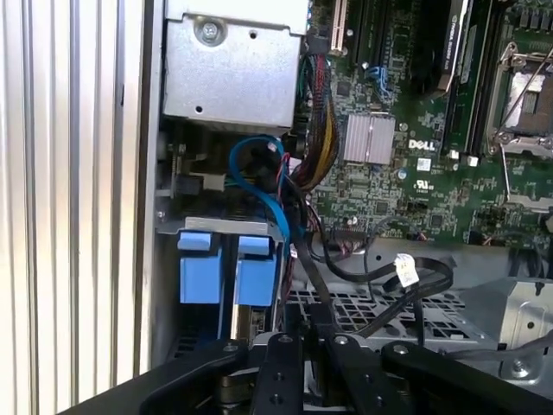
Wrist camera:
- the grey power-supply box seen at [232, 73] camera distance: 0.161 m
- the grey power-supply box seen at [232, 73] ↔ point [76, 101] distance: 0.226 m
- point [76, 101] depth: 0.312 m
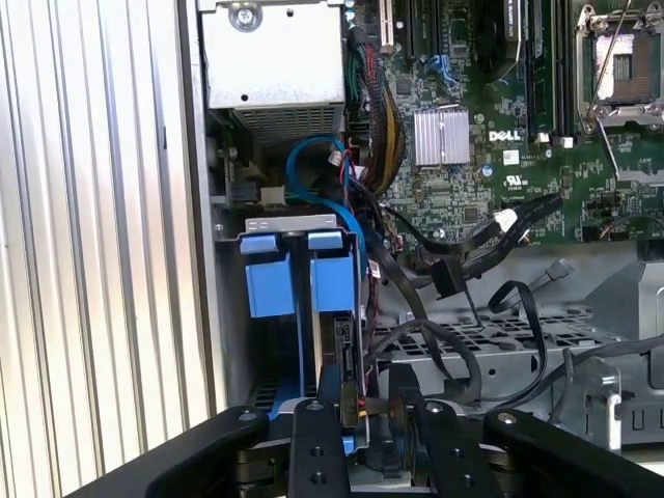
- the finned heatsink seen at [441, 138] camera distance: 0.324 m
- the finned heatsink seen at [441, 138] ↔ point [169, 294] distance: 0.263 m
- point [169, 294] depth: 0.356 m
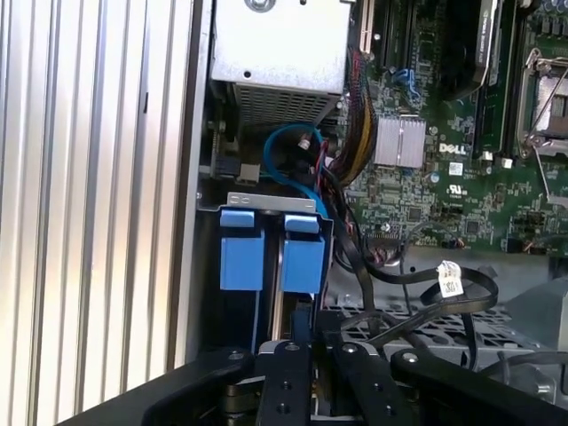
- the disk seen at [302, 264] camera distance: 0.177 m
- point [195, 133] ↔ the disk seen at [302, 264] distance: 0.081 m
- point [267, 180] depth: 0.238 m
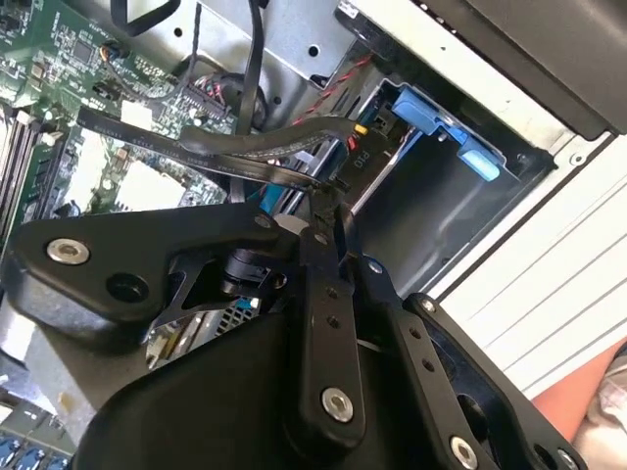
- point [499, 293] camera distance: 0.362 m
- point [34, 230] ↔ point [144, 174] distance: 0.249 m
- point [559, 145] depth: 0.130 m
